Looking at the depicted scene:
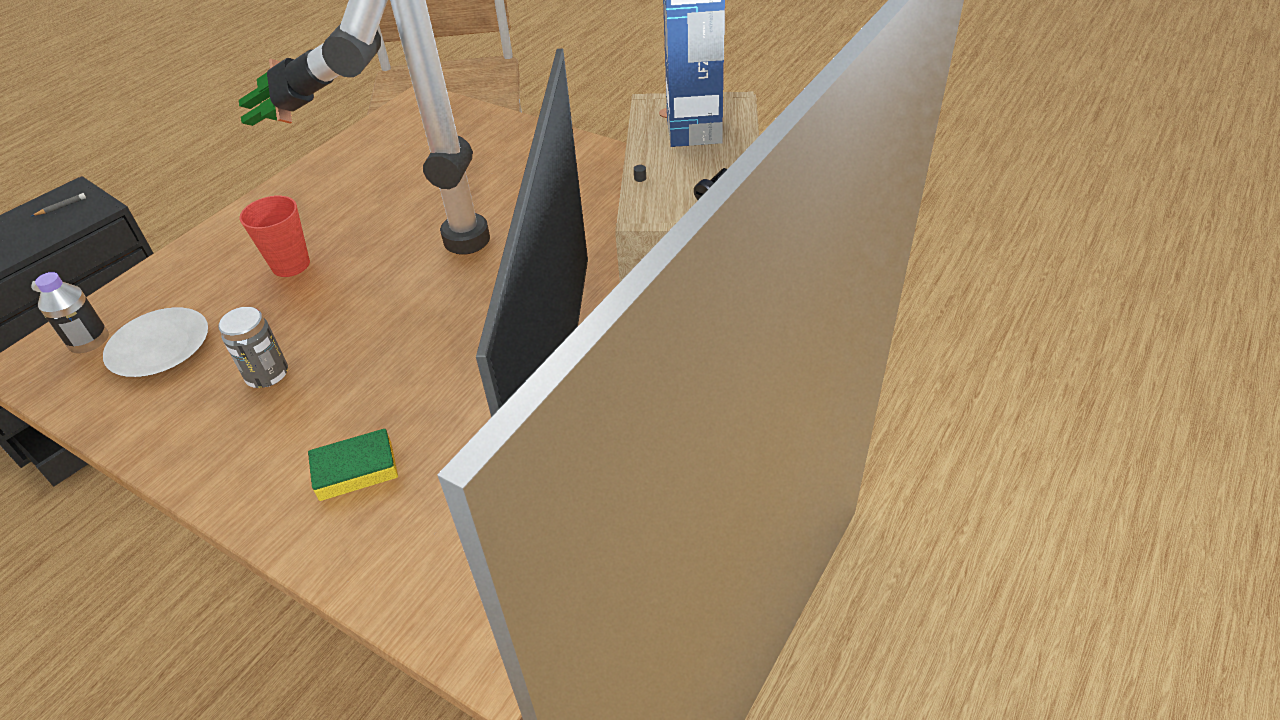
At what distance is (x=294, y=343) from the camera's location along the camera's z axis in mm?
1312

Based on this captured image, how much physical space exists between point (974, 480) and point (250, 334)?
5.331 ft

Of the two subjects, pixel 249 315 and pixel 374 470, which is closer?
pixel 374 470

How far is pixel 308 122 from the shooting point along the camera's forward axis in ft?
11.273

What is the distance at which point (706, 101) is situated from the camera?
1158mm

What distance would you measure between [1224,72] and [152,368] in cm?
377.2

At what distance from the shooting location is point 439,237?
1480 millimetres

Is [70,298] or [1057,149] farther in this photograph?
[1057,149]

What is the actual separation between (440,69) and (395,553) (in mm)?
677

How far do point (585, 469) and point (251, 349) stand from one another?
72.7cm

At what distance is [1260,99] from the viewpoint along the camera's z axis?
320.2 cm

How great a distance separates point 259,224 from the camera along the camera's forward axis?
4.623 ft

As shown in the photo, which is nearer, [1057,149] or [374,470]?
[374,470]

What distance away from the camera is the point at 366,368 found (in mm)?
1266

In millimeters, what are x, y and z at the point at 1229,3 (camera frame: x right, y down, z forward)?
(2529, -1530, 3758)

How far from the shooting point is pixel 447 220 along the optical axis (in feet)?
4.771

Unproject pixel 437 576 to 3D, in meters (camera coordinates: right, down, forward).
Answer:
(-0.235, 0.251, 1.017)
